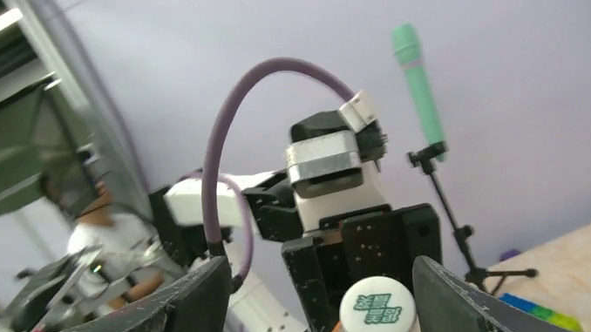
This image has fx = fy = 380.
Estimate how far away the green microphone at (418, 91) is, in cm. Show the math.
True span: about 19.8 cm
Opposite edges: (401, 25), (432, 144)
Span in the image = sqrt((432 - 401)^2 + (144 - 25)^2) = 123 px
Distance = focal length * true span / span in the image = 380 * 19.8 / 123 = 61.2 cm
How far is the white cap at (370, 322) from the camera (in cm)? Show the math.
True span: about 2.8 cm
Opposite edges: (342, 327), (416, 314)
Span in the image = sqrt((416 - 342)^2 + (327 - 314)^2) = 75 px
Distance = focal length * true span / span in the image = 380 * 2.8 / 75 = 14.2 cm
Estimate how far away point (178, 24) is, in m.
0.74
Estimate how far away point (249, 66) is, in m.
0.76
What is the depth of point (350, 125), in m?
0.22
